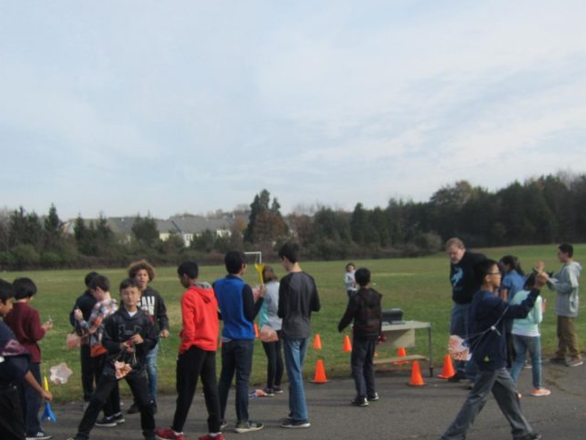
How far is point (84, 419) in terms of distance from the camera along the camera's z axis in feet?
21.1

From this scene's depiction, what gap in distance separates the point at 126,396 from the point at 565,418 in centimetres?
599

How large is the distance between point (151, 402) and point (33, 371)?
4.99 ft

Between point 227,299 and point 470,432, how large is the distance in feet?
9.96

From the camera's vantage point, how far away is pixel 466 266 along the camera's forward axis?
910cm

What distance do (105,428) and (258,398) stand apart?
2.31 meters

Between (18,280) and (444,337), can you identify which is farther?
(444,337)

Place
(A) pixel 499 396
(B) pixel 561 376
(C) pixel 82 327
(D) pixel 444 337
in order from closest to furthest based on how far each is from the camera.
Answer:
(A) pixel 499 396
(C) pixel 82 327
(B) pixel 561 376
(D) pixel 444 337

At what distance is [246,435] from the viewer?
22.8 ft

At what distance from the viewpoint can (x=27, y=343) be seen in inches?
275

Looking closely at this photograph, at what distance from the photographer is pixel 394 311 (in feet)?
35.0

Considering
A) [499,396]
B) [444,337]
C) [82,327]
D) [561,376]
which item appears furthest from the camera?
[444,337]

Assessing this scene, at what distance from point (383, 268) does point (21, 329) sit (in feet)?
186

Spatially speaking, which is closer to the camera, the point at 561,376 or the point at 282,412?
the point at 282,412

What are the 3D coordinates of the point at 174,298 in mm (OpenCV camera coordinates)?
(-5813, 3868, 30389)

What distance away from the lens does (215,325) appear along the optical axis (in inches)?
272

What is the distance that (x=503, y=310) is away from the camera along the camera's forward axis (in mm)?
6265

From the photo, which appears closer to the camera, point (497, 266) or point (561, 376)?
point (497, 266)

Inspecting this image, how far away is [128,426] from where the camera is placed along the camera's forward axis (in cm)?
741

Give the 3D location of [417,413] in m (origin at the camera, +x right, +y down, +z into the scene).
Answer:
(1.55, 2.40, 7.77)

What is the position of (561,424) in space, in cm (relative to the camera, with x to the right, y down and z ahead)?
(301, 230, 710)

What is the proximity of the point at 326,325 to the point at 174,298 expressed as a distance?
42.5 feet

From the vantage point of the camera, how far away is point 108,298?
7.81 meters
